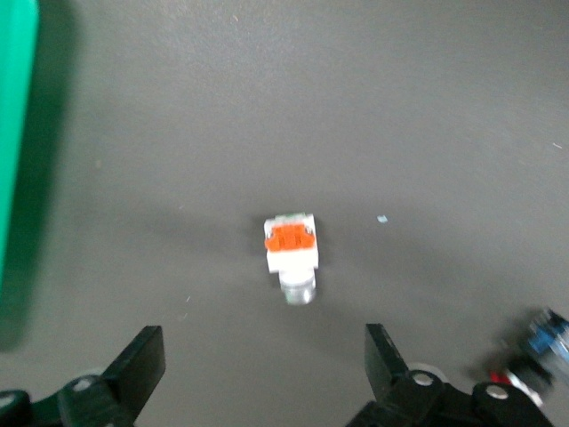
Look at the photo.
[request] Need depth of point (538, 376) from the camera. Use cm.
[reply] 26.5 cm.
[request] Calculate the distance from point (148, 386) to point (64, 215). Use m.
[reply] I'd say 0.209 m.
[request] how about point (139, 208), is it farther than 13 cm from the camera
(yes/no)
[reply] yes
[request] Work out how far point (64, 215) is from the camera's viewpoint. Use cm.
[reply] I'd estimate 28.4 cm.
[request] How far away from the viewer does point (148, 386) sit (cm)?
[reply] 13.5 cm from the camera.
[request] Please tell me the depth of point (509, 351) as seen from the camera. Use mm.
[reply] Looks like 290 mm.
